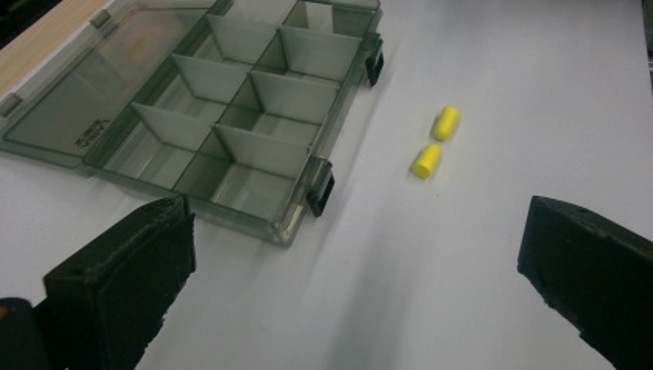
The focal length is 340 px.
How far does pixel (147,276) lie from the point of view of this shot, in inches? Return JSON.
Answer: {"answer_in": 2.6}
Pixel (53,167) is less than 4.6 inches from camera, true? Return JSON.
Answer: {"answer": false}
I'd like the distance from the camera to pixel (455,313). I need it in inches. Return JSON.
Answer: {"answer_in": 7.2}
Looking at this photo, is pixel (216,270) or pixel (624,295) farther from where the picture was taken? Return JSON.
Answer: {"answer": "pixel (216,270)"}
